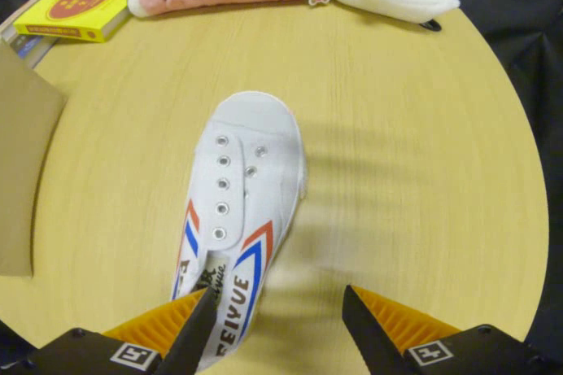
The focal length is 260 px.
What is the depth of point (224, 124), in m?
0.18
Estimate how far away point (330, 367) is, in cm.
15.5
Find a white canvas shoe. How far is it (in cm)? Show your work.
Position in the image: (249, 154)
Opposite edges: (183, 223), (281, 239)
Size in pixels = √((281 − 183)² + (239 − 223)²) = 99 px
Actual size ≈ 6.4 cm
Distance = focal length × actual size / size in pixels = 260 × 6.4 / 99 = 16.8 cm
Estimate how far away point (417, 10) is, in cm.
24.4
